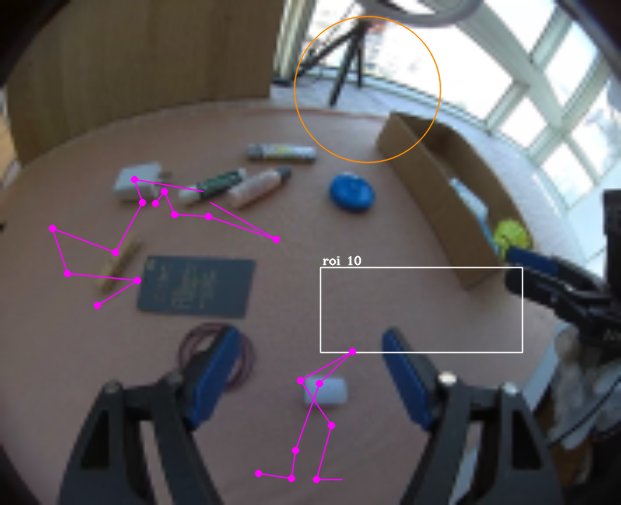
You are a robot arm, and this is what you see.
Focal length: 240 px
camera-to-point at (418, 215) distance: 278 mm
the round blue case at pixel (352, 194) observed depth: 243 mm
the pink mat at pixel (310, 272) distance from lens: 206 mm
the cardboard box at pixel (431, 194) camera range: 259 mm
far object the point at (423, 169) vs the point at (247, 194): The point at (423, 169)
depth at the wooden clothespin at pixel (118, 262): 152 mm
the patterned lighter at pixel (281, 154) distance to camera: 253 mm
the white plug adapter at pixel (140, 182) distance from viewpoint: 179 mm
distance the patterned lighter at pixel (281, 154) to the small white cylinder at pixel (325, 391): 243 mm
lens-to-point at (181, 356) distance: 149 mm
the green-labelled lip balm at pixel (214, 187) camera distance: 207 mm
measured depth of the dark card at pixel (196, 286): 175 mm
